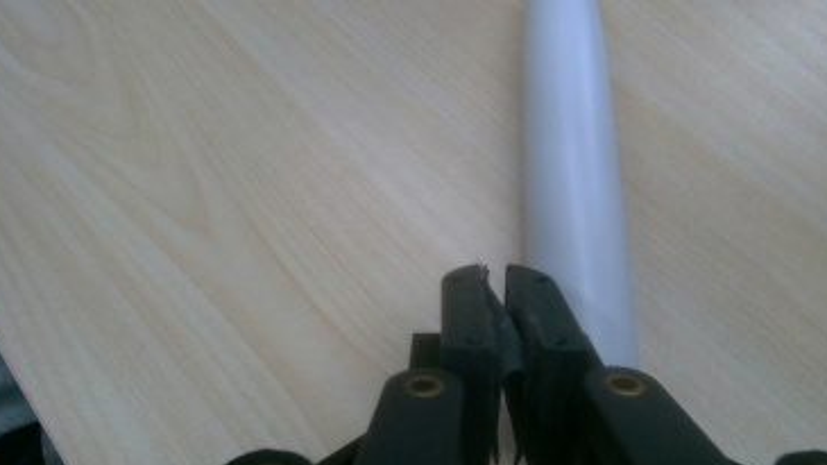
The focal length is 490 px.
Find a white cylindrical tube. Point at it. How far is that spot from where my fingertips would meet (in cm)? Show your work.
Where the fingertips would meet: pixel (486, 300), depth ≈ 11.2 cm
White cylindrical tube: pixel (576, 248), depth ≈ 12.2 cm
Forward = object depth - fingertip depth = 12.2 - 11.2 = 1.0 cm
Right of the fingertips ≈ 2.3 cm
Down from the fingertips ≈ -1.2 cm
Total distance = sqrt(forward^2 + right^2 + down^2) = sqrt(1.0^2 + 2.3^2 + (-1.2)^2) = 2.8 cm
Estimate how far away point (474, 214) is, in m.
0.144
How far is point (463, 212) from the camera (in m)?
0.145
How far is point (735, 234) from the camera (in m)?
0.139
